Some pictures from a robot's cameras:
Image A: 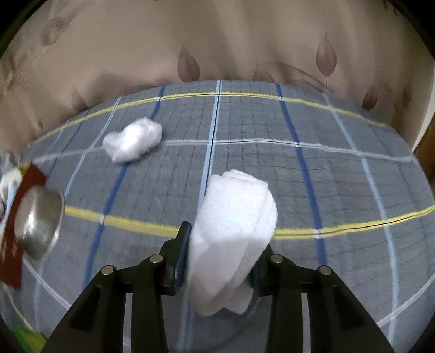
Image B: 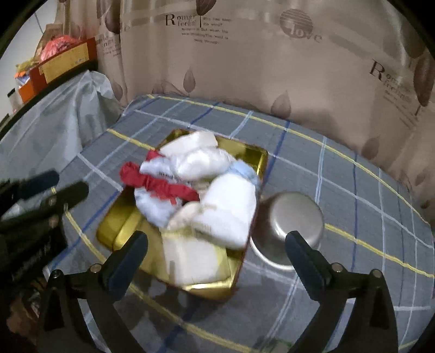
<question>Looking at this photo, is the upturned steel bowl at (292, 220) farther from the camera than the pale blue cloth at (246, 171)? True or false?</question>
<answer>False.</answer>
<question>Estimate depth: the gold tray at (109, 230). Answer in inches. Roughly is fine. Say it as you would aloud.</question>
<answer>Seven inches.</answer>
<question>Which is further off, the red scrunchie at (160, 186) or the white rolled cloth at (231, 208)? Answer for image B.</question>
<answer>The red scrunchie.</answer>
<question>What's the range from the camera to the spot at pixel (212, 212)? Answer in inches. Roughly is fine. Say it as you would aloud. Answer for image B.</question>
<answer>Seven inches.</answer>
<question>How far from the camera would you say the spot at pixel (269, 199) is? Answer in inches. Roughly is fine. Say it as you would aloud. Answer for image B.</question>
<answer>Nine inches.</answer>
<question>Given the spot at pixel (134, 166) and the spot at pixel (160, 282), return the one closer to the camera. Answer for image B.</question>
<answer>The spot at pixel (160, 282).</answer>
